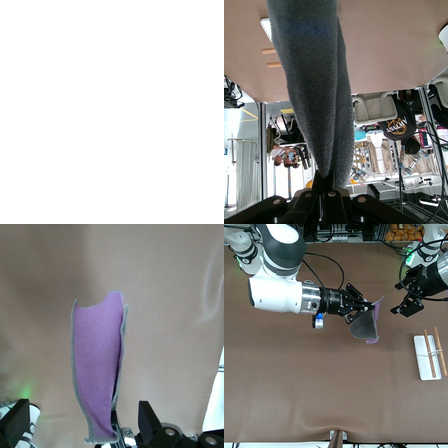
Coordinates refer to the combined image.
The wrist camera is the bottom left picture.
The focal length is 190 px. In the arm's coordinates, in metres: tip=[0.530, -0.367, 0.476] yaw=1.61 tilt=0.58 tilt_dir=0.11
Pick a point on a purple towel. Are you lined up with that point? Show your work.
Purple towel: pixel (97, 381)
Where the gripper would land: (84, 366)
Gap right in the picture ≈ 0.015 m
Gap up in the picture ≈ -0.013 m
Picture right, in the arm's axes = (cos(yaw), sin(yaw)) = (cos(1.61), sin(1.61)) = (-0.039, 0.999)
Picture up, in the arm's axes = (-sin(yaw), cos(yaw)) = (-0.999, -0.039)
Move = gap right × picture right + gap up × picture up = 0.015 × (-0.039, 0.999) + (-0.013) × (-0.999, -0.039) = (0.012, 0.015) m
New position = tip + move = (0.530, -0.367) + (0.012, 0.015) = (0.542, -0.352) m
Length of the move = √(0.012² + 0.015²) = 0.019 m
Lined up (within 0.02 m)? 0.019 < 0.02, so yes
